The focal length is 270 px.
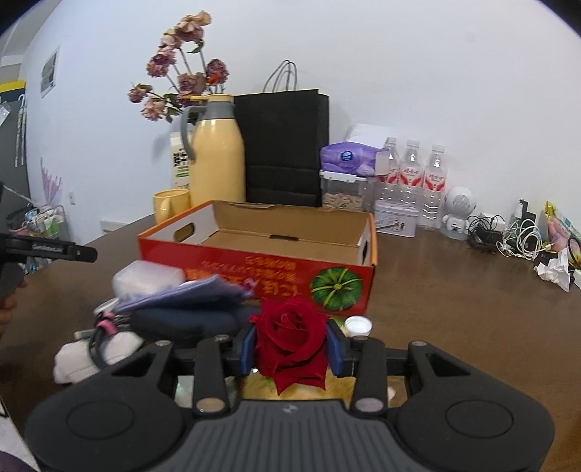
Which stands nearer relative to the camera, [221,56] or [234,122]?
[234,122]

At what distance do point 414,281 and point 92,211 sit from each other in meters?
1.619

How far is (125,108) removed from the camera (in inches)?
34.71

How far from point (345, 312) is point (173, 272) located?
8.67 inches

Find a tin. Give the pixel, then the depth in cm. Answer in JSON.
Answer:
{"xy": [396, 218], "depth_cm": 57.2}

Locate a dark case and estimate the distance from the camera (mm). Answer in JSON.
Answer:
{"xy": [182, 323], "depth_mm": 171}

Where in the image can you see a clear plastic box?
[147, 278]

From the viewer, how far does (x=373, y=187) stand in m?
0.621

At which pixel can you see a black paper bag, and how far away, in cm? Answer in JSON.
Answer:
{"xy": [287, 145], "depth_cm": 62.1}

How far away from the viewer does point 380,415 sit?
0.173ft

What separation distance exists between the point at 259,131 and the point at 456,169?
0.527m

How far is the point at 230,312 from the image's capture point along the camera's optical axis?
21.8 centimetres

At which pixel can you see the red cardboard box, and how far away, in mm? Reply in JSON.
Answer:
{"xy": [261, 271], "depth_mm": 315}

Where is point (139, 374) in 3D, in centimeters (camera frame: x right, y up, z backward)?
(-5.0, -3.7, -7.3)

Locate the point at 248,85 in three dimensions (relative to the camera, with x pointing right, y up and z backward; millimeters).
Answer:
(-129, 534, -685)

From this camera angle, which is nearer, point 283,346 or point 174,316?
point 283,346

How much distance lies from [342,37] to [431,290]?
0.679 m

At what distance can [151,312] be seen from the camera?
0.582ft

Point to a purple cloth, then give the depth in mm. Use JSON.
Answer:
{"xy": [189, 296], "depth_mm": 186}

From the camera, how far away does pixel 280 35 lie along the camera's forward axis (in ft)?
1.913

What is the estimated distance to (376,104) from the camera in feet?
1.945

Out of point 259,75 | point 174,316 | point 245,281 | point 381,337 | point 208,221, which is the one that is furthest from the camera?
point 259,75

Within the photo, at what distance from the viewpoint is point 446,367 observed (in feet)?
0.238
